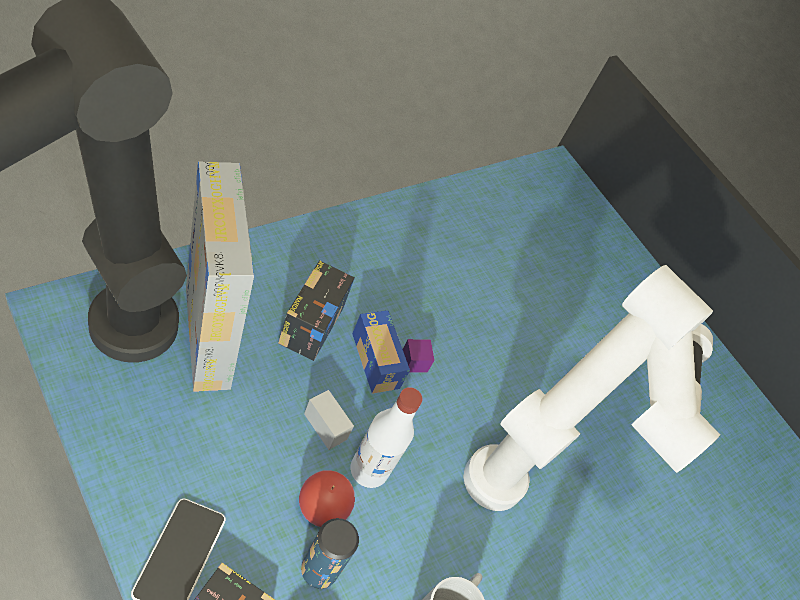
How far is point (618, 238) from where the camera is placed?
1.674 m

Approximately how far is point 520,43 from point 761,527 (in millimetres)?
2151

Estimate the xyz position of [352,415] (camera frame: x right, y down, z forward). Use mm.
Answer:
(-74, 180, 1287)

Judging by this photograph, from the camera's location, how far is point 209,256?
3.345ft

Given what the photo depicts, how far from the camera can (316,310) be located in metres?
1.269

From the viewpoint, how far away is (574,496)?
1.309 m

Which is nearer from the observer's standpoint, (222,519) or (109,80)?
(109,80)

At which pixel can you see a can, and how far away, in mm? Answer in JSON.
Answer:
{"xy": [329, 552], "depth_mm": 1019}

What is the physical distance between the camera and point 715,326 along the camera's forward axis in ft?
5.206

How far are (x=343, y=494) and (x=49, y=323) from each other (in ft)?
1.697

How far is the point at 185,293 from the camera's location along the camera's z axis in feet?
4.371

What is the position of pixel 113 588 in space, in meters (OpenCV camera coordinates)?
(-0.569, 0.573, 1.638)

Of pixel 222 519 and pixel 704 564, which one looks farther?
pixel 704 564

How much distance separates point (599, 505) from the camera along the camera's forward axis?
1.311 m

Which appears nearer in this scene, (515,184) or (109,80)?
(109,80)

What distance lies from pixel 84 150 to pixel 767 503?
3.946 ft

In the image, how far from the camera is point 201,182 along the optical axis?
1.083 m

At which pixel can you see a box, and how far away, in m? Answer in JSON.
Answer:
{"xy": [380, 351], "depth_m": 1.293}

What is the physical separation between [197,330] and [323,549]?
0.353m
